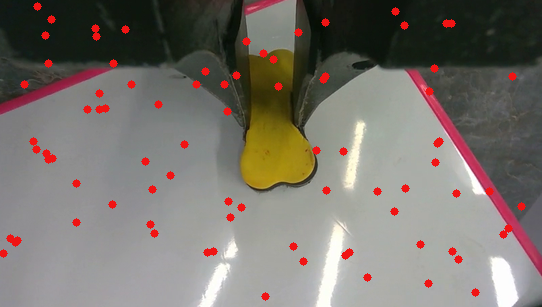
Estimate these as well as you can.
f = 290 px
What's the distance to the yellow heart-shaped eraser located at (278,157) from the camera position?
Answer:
About 139 mm
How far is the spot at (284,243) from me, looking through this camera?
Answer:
About 152 mm
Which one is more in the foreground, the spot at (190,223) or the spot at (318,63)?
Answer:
The spot at (318,63)
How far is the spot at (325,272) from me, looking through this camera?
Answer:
About 150 mm
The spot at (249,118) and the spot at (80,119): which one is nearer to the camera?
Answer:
The spot at (249,118)
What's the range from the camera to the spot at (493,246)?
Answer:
About 156 mm
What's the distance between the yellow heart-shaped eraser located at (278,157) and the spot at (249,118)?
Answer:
About 23 mm
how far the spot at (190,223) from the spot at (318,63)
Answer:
About 113 mm
